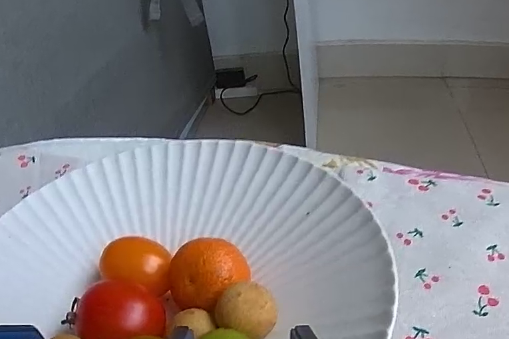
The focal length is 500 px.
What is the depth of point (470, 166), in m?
0.862
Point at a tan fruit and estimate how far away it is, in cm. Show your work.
Location: (247, 306)
Opposite edges: (220, 297), (276, 320)
Size in pixels = sqrt((276 - 220)**2 + (320 - 297)**2) = 61 px
True size ~ 2.4 cm
Distance from the camera = focal length * true size / size in pixels = 500 * 2.4 / 61 = 19.7 cm
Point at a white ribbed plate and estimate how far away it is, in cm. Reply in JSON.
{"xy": [310, 240], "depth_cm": 22.5}
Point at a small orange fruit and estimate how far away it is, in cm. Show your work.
Location: (206, 264)
Opposite edges: (173, 298), (235, 246)
Size in pixels = sqrt((235 - 173)**2 + (298 - 246)**2) = 81 px
True size ~ 3.5 cm
Distance from the camera = focal length * true size / size in pixels = 500 * 3.5 / 81 = 21.6 cm
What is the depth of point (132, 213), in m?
0.267
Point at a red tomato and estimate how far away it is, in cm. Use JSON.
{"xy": [114, 312], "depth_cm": 19.6}
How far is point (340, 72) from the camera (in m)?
1.194
